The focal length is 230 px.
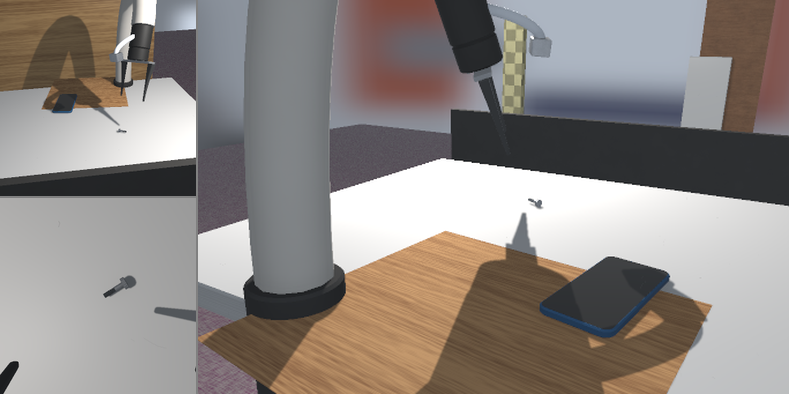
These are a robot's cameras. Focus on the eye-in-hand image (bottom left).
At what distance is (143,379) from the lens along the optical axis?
0.220 m

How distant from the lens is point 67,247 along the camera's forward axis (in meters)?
0.238

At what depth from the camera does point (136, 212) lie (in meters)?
0.223

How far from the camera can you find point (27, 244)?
24.8cm

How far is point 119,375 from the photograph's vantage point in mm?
225

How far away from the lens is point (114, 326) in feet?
0.743

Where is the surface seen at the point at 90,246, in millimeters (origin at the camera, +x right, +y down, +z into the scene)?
(-8, -49, 233)

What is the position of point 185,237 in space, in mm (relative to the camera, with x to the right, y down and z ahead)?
(83, -54, 212)

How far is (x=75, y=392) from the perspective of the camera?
0.235m

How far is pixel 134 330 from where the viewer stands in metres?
0.222

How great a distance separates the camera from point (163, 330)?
0.709ft

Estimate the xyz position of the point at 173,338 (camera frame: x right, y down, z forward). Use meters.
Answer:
(0.073, 0.042, 0.214)
